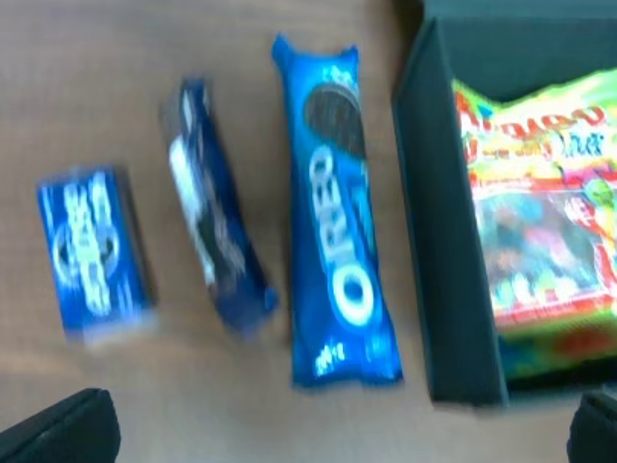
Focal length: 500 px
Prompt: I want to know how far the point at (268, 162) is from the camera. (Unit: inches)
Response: 11 inches

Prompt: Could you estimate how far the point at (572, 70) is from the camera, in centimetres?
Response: 28 centimetres

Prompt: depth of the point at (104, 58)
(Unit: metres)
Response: 0.31 metres

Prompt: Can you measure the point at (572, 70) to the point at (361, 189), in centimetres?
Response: 15 centimetres

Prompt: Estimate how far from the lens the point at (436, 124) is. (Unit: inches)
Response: 9 inches

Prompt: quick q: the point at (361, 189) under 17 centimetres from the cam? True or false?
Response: false

